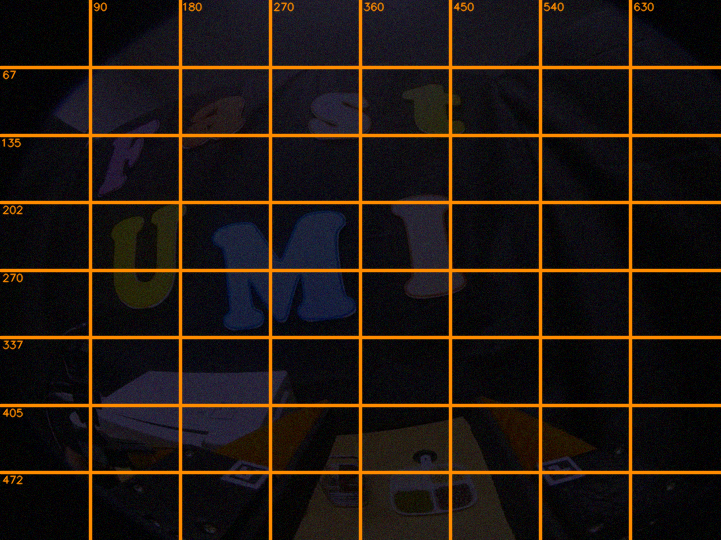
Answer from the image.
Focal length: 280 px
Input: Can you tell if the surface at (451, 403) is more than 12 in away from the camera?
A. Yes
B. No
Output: A
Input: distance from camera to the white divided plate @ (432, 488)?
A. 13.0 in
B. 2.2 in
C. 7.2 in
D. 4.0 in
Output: A
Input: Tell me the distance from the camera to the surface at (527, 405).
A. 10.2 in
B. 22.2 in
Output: B
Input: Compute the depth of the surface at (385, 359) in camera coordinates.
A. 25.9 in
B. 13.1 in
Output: A
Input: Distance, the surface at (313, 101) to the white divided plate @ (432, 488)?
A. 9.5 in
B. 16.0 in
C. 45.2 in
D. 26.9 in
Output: C
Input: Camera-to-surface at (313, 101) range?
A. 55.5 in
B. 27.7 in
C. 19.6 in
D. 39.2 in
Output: B
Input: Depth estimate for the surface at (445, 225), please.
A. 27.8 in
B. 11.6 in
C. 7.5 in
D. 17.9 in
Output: A
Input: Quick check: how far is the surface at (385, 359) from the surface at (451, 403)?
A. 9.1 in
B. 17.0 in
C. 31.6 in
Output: A
